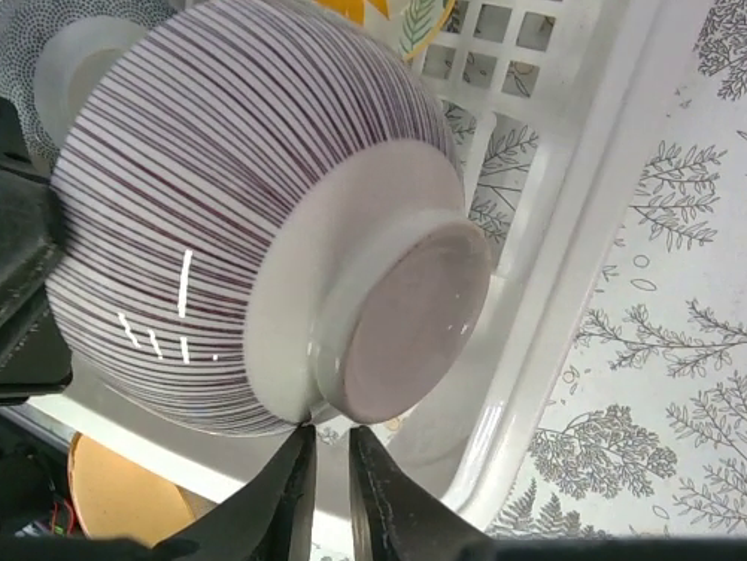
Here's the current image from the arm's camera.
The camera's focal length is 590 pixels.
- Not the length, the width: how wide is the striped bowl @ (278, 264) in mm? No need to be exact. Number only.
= 102
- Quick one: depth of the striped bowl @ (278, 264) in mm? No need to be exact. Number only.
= 111
